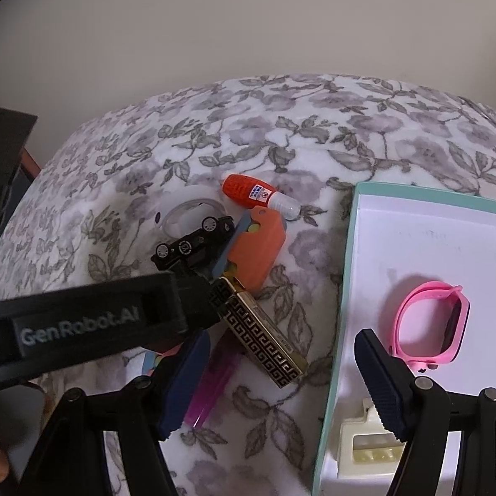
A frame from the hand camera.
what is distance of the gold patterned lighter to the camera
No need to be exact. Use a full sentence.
Along the camera's viewing axis, the gold patterned lighter is 155 millimeters out.
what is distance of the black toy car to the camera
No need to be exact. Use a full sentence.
Along the camera's viewing axis, the black toy car is 189 millimeters out.
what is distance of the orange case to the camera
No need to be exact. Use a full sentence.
Along the camera's viewing axis, the orange case is 184 millimeters out.
